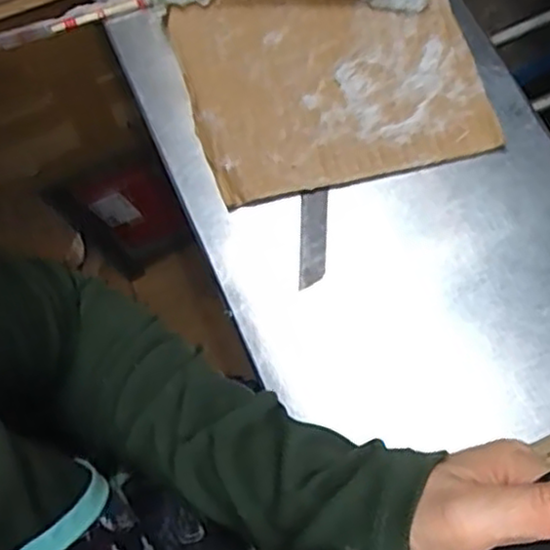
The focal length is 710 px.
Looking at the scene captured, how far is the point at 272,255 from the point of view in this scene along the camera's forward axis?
44.2cm

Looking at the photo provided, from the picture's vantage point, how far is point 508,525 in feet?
0.757

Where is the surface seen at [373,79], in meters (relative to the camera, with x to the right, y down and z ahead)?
(0.066, -0.131, 0.461)

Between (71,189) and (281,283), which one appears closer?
(281,283)

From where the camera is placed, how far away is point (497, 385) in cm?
40.7

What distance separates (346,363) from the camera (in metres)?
0.423

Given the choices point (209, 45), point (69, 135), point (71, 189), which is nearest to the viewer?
point (209, 45)

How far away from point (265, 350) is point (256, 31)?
22.0cm

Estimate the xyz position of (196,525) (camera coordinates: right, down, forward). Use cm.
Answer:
(-4.0, 13.3, 39.2)

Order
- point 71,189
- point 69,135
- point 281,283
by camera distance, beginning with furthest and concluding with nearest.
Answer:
point 71,189 > point 69,135 > point 281,283

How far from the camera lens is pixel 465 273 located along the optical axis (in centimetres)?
42.7

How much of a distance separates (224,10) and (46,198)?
1.946ft

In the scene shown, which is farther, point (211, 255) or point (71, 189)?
point (71, 189)

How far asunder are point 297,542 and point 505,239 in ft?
0.791

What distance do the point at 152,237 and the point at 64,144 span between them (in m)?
0.389

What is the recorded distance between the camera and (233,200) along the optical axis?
450 mm

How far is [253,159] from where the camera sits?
0.453 m

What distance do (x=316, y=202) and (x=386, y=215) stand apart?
4.5cm

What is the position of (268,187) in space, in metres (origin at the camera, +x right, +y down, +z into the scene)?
(-0.003, -0.056, 0.447)

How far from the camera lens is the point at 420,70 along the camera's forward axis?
1.510ft

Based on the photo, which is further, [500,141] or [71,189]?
[71,189]

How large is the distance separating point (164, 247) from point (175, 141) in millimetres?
762

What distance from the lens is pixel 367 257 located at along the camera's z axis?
1.437 feet
